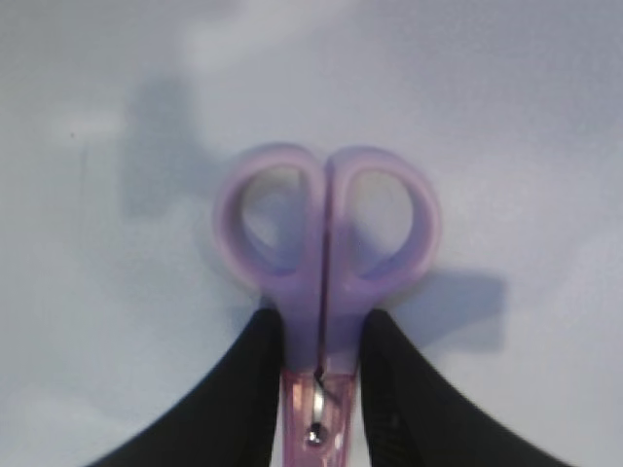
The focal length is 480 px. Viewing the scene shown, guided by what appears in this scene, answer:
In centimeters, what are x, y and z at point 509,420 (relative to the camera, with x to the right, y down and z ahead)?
(5.1, 5.2, 12.5)

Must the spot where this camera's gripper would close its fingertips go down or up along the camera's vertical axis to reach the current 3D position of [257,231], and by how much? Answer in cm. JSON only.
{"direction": "up", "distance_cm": 2.9}

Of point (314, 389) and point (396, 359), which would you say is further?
point (314, 389)

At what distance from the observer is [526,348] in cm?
12.0

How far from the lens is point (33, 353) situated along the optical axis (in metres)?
0.120

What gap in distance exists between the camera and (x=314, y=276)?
0.109 metres

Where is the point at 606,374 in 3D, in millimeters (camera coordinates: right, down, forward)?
(74, 39, 122)

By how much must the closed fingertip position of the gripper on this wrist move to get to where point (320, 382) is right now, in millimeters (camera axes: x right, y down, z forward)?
(0, 8, -6)

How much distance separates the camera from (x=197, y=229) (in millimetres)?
112

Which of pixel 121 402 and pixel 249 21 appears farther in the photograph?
pixel 121 402

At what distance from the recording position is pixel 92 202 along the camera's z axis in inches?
4.35

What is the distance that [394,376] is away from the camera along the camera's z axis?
8.6 centimetres

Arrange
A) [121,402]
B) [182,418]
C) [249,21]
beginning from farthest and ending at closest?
1. [121,402]
2. [249,21]
3. [182,418]

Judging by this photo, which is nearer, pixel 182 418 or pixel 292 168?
pixel 182 418

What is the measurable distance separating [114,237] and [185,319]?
26mm

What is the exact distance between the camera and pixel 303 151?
0.343 feet

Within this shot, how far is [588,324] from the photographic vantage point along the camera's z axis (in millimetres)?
118

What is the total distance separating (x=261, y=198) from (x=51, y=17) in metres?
0.057

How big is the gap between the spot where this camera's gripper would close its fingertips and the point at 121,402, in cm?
5.3

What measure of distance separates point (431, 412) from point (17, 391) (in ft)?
0.346

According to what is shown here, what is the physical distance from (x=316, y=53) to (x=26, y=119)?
0.065 metres

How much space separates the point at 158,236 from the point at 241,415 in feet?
0.174

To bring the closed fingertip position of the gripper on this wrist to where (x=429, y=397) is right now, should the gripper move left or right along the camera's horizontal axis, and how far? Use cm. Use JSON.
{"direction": "right", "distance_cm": 1.7}

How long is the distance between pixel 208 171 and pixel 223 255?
0.063 feet

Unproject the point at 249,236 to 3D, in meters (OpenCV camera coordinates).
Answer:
(-0.014, 0.004, 0.110)

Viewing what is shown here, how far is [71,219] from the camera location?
0.366ft

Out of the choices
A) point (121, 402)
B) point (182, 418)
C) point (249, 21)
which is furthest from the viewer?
point (121, 402)
